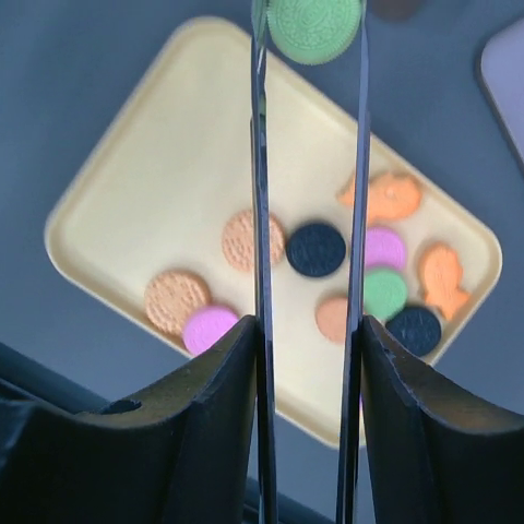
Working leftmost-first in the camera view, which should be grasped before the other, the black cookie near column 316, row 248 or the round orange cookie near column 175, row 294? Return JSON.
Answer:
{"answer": "the round orange cookie"}
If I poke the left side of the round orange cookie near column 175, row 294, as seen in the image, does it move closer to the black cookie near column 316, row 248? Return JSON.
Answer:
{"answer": "yes"}
